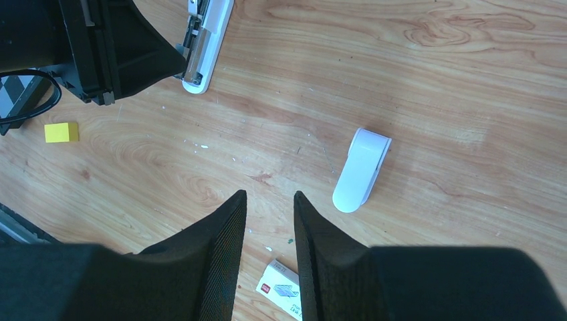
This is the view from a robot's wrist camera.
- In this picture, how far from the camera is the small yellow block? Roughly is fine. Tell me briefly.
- About 38 cm from the camera.
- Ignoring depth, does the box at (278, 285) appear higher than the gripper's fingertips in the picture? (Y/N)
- N.
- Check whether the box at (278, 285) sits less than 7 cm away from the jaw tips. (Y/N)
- N
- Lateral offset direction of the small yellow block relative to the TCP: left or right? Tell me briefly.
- Left for the small yellow block.
